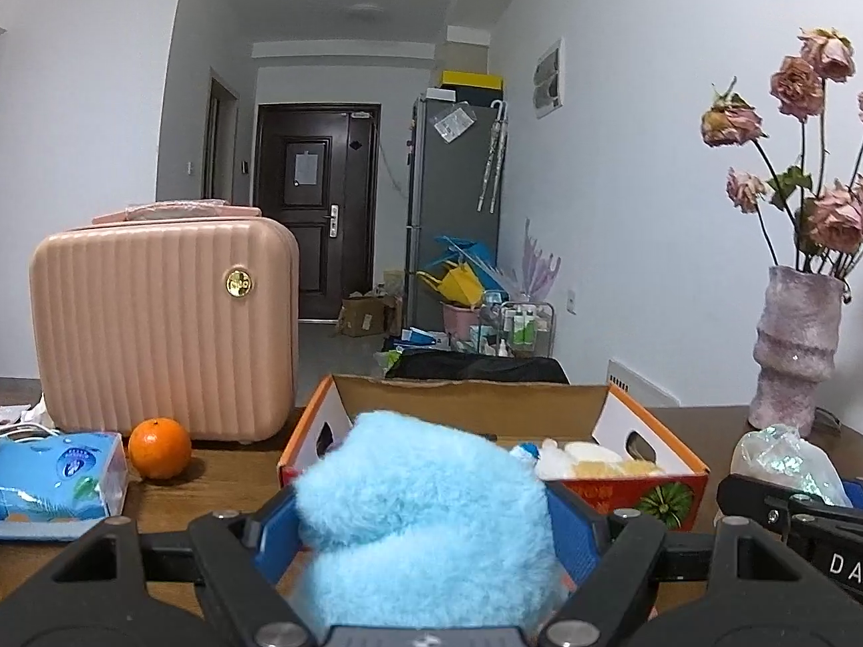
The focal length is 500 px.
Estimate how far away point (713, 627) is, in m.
0.055
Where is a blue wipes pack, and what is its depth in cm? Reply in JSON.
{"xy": [55, 486], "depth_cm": 29.6}
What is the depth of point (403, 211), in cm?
460.7
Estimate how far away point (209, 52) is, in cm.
266.1
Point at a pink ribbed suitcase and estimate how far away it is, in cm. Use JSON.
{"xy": [165, 308], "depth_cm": 43.9}
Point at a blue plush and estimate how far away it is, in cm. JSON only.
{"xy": [425, 525], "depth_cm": 12.4}
